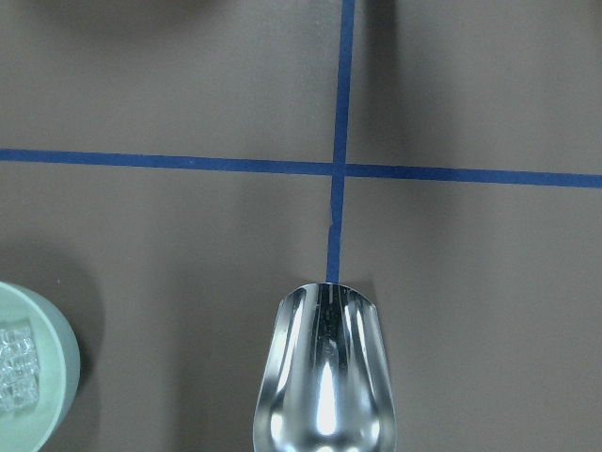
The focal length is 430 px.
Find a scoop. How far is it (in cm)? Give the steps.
Location: (324, 378)
Endpoints: (265, 367), (388, 367)
Apparent span = 388 - 265 = 123 px
Real span: about 9.0 cm
Depth = focal length * real span / apparent span = 430 * 9.0 / 123 = 31.5 cm
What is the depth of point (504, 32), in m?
0.345
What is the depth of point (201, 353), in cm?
34.7
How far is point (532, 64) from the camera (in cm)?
34.2
